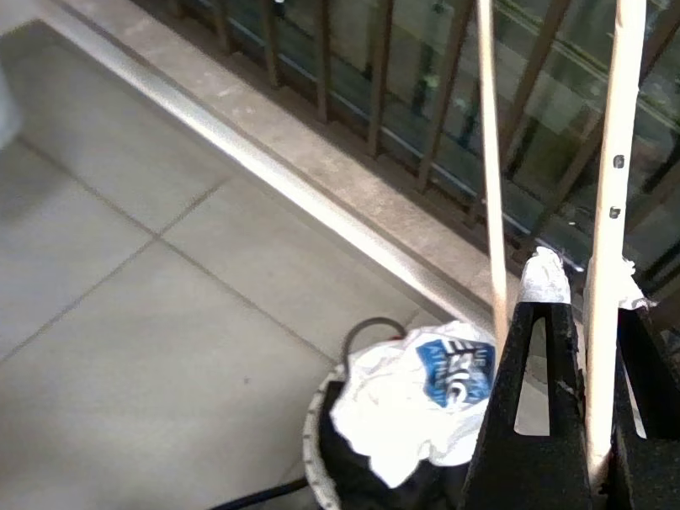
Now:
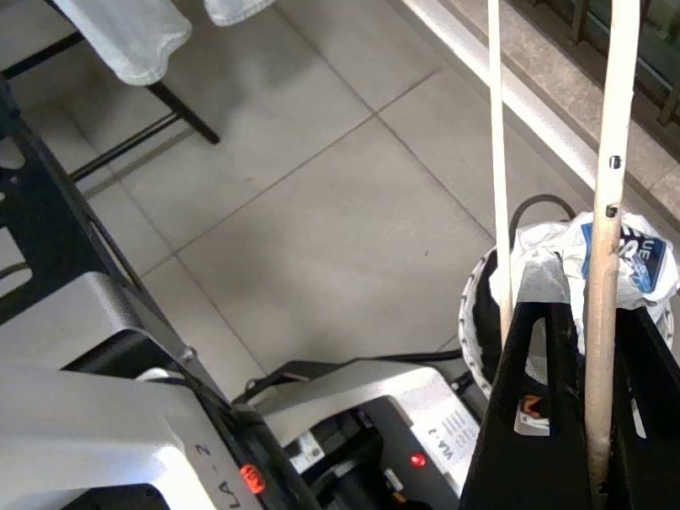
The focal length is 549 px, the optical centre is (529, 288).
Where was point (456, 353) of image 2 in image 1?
[299, 486]
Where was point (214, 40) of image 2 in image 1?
out of view
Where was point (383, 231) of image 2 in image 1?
[189, 366]
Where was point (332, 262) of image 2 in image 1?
[131, 415]
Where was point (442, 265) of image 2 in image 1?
[268, 391]
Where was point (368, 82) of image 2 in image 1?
[141, 201]
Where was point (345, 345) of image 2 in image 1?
[165, 507]
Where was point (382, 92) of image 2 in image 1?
[161, 210]
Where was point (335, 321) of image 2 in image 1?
[146, 481]
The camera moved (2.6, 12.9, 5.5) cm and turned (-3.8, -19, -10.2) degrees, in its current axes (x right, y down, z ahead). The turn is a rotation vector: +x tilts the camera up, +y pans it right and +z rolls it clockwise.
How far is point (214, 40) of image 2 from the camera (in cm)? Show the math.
Match in image 1: out of view, so can't triangulate
Depth by eye ≈ 150.4 cm
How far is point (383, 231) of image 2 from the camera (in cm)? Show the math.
Match in image 1: (189, 366)
Lens distortion: small
Corrected for the turn = (189, 366) rotated by (3.8, 19, 10.2) degrees = (401, 283)
Disparity in y = 283 - 231 = 52 px
Pixels from centre = 283 - 288 = -5 px
Depth = (focal length * move down - pixels from centre * move ahead) / disparity = (549 * 12.9 - (-5) * 5.5) / 52 = (7082.1 - (-27.5)) / 52 = 7109.6 / 52 = 136.7 cm
